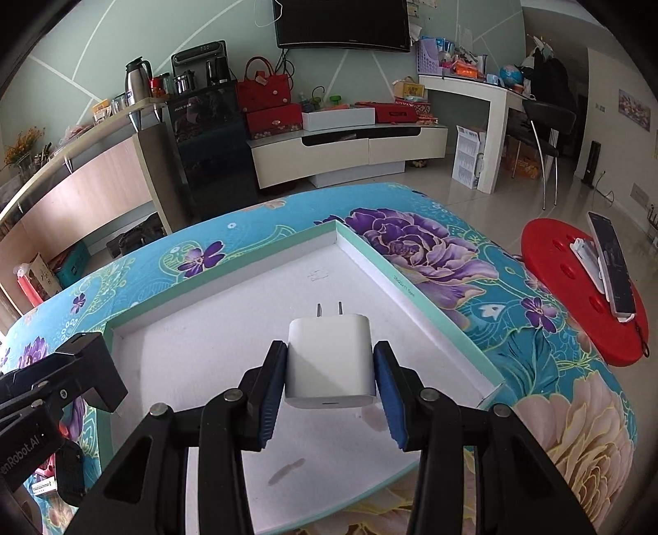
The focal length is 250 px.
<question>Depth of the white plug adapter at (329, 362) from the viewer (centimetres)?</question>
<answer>10.7 cm</answer>
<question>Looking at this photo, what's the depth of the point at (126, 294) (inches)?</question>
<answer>10.2 in</answer>
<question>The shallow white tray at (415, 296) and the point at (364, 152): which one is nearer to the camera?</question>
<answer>the shallow white tray at (415, 296)</answer>
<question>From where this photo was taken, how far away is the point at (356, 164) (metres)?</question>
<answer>1.331 m</answer>
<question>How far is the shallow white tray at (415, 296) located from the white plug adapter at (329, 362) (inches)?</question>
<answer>4.6 in</answer>
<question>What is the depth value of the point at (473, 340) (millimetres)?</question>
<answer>181 mm</answer>
